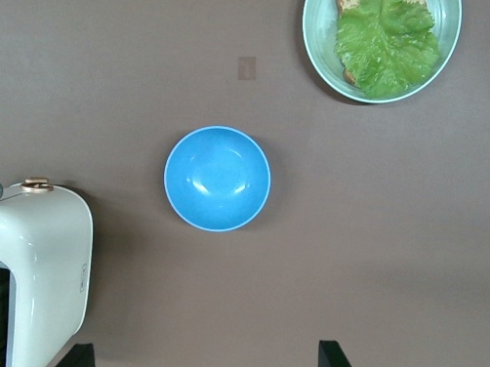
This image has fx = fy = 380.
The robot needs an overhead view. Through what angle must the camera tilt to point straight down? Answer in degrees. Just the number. 8
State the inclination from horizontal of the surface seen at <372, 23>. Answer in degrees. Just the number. 5
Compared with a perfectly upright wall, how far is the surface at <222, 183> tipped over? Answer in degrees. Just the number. 87
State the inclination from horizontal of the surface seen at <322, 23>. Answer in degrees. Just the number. 4
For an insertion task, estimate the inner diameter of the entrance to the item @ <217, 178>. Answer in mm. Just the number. 124
